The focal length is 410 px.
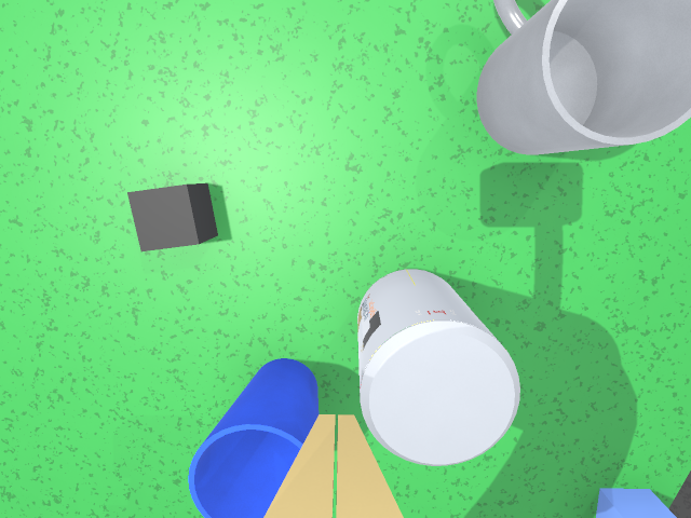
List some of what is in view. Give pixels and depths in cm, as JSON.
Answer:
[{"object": "mug", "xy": [593, 75], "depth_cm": 25.5}, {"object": "block", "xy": [173, 216], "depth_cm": 24.5}, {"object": "cup", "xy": [255, 455], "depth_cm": 26.6}, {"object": "can", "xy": [431, 371], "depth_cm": 18.3}]

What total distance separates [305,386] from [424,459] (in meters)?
0.100

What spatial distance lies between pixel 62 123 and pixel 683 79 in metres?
0.353

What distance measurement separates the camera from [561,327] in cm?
29.3

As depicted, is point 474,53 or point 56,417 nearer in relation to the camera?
point 474,53

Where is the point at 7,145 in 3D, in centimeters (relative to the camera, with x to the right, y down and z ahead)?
(-22.7, -7.6, 27.4)

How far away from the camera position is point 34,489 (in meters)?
0.328

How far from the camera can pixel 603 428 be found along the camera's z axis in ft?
1.012

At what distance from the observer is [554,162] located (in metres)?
0.270

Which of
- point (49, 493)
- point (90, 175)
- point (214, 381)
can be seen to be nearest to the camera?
point (90, 175)

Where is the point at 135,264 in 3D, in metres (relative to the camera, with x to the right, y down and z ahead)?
(-0.149, 0.004, 0.289)

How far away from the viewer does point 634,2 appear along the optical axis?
7.78 inches

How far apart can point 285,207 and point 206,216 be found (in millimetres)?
52

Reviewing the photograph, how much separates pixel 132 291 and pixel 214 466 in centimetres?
13.7

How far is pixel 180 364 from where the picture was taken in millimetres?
304

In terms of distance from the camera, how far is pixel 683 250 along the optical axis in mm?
280

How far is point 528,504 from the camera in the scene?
32.3cm

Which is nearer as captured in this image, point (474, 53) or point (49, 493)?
point (474, 53)
